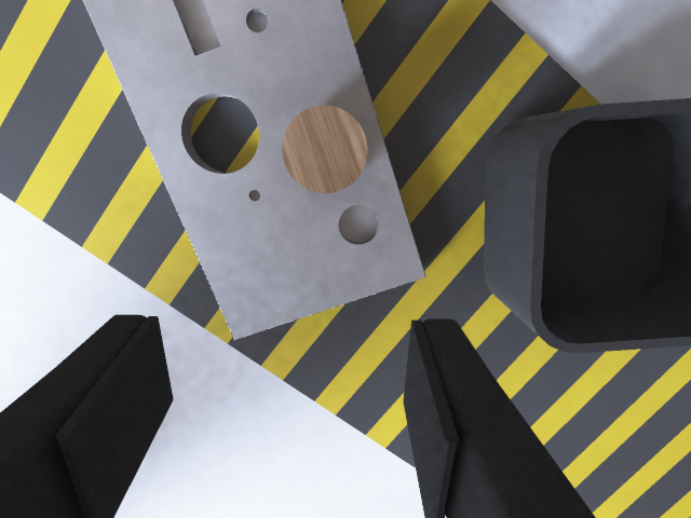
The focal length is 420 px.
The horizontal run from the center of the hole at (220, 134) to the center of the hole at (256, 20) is 5.6 cm.
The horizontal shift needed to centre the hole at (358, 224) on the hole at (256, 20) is 11.1 cm.
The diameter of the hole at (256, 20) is 1.0 cm.
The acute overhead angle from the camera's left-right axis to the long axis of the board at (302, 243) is 71°.
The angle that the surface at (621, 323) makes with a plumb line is 0°.
